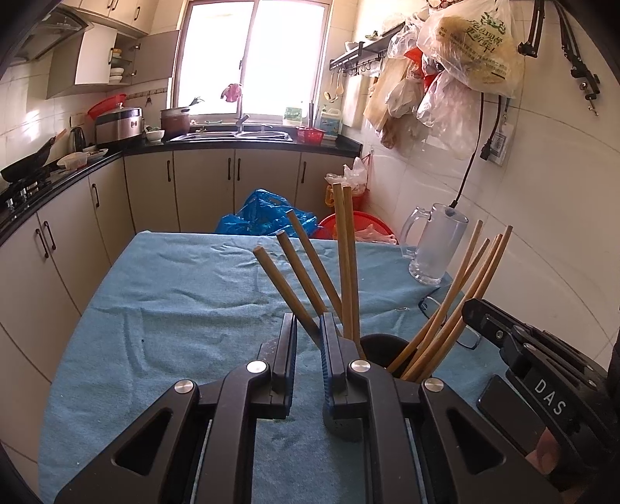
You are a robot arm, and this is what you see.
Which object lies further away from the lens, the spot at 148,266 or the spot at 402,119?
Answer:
the spot at 402,119
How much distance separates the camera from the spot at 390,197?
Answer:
97.2 centimeters
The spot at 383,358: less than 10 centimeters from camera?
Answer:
no
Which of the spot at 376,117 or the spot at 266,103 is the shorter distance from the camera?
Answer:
the spot at 376,117
